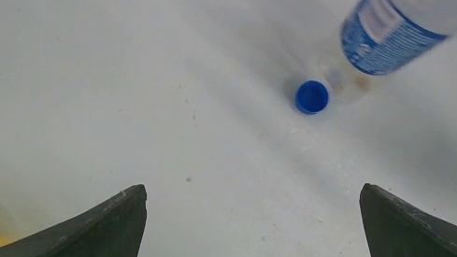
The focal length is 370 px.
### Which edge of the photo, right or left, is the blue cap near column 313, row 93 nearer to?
Right

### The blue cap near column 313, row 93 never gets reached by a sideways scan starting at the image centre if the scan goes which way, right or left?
Left

